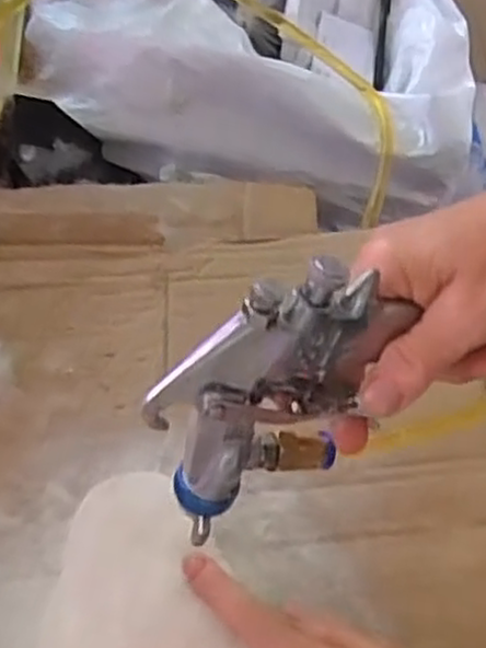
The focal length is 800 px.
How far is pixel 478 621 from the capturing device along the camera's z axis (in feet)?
1.361

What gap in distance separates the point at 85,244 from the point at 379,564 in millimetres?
280

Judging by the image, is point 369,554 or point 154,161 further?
point 154,161

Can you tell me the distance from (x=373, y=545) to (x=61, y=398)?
0.200 m

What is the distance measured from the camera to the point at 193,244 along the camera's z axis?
56.5cm

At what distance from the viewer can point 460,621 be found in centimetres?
41.5

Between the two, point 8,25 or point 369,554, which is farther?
point 8,25

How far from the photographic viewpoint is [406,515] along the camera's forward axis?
447 mm

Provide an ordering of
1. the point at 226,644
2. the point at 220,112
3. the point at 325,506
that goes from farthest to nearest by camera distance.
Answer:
the point at 220,112
the point at 325,506
the point at 226,644

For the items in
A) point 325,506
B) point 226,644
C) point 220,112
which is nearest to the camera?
point 226,644

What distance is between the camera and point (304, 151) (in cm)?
67.0

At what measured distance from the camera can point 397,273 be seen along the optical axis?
0.295 metres

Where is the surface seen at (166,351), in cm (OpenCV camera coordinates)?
(-4.7, 1.6, 51.4)

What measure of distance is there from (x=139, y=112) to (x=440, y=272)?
0.431 meters

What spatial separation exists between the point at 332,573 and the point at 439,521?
66mm

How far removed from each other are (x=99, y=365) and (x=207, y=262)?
0.333 ft

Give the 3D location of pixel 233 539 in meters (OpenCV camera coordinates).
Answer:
(-0.004, 0.110, 0.439)

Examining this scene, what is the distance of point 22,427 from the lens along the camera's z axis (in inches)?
19.17

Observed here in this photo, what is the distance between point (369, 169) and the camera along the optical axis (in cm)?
67.6

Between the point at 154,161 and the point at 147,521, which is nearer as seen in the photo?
the point at 147,521

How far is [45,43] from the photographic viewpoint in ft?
2.248

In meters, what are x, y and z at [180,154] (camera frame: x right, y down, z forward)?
(-0.053, -0.144, 0.667)

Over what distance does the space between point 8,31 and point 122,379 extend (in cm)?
37.1
